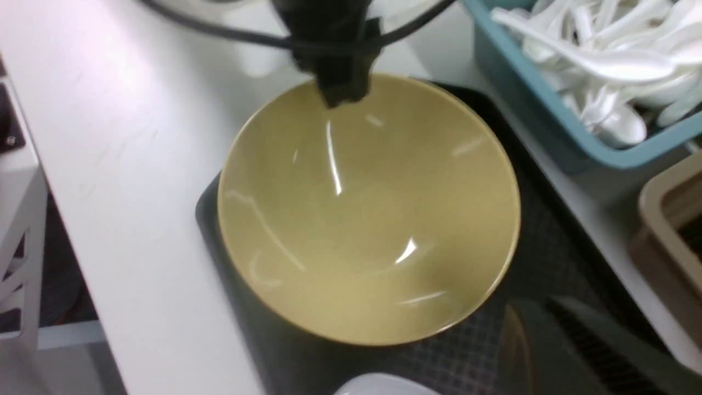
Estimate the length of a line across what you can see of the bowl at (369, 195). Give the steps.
True span ~ 21.6 cm
Edge pixels: (221, 230), (518, 192)
Apparent span = sqrt((518 - 221)**2 + (230 - 192)**2) = 299 px
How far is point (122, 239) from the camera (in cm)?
42.8
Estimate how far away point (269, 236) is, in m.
0.382
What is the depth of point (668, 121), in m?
0.436
